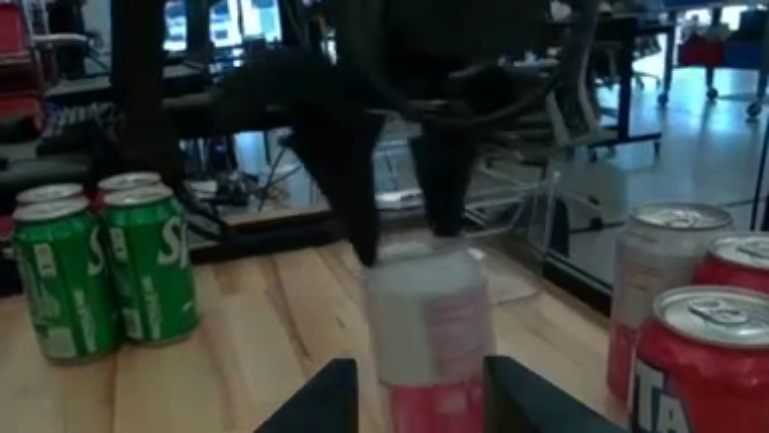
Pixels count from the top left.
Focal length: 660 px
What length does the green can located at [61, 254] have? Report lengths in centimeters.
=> 12.4cm
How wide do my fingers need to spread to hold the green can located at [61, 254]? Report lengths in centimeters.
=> 6.1cm
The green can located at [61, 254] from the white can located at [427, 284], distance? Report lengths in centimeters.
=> 30.4cm
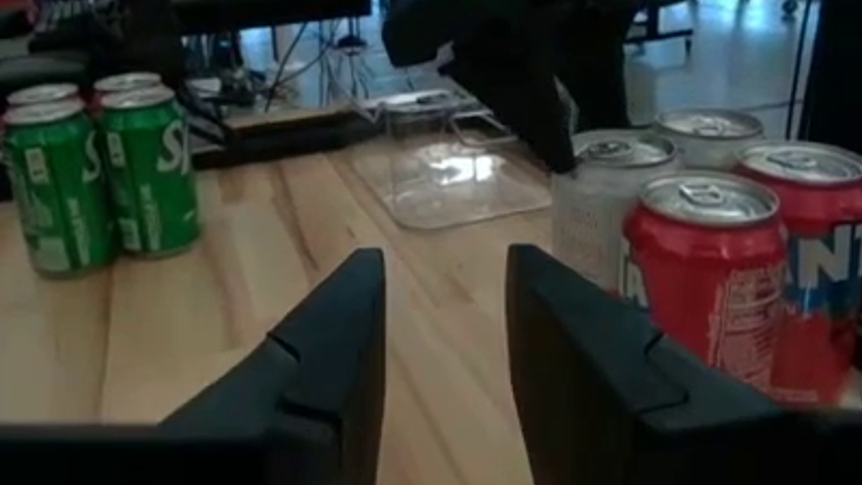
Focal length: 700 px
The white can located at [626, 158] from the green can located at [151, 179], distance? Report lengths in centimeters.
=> 33.4cm
